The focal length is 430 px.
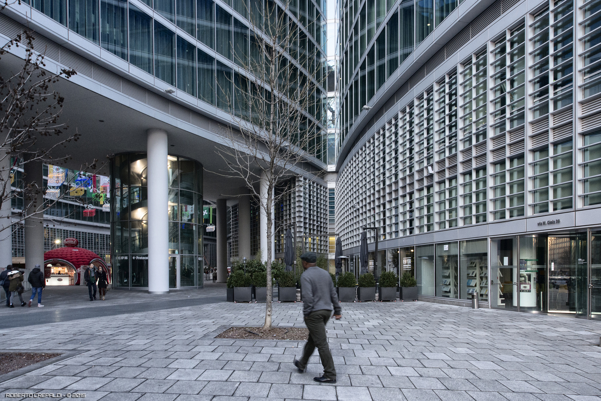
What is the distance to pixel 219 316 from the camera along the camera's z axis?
13133mm

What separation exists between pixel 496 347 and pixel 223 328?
5.99 metres

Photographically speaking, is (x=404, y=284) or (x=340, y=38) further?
(x=340, y=38)

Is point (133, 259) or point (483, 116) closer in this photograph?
point (483, 116)

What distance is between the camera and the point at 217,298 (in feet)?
68.8

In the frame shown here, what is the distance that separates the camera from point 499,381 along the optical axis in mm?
5977

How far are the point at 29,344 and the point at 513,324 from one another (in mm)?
11700

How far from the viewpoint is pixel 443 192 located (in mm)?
19594

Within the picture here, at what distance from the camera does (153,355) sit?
736 centimetres

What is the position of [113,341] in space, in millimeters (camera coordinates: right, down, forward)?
(-3832, 2875, 8789)

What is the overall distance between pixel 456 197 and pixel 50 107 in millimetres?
15727

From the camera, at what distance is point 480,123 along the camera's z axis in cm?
1702

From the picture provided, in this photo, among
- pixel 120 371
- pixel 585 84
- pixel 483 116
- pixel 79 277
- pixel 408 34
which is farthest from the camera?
pixel 79 277

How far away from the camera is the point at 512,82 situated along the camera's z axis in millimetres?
15492

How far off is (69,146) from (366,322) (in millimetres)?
24545

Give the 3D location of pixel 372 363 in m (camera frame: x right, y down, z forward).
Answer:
(1.17, 2.64, 6.96)

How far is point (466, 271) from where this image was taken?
58.1 ft

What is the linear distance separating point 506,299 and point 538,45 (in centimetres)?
883

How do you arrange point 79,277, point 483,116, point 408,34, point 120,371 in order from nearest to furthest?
point 120,371, point 483,116, point 408,34, point 79,277

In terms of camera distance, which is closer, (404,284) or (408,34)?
(404,284)

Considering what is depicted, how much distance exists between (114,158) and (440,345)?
1087 inches

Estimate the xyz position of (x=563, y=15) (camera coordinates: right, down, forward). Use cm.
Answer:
(826, -582, 1348)

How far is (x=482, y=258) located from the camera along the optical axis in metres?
16.7
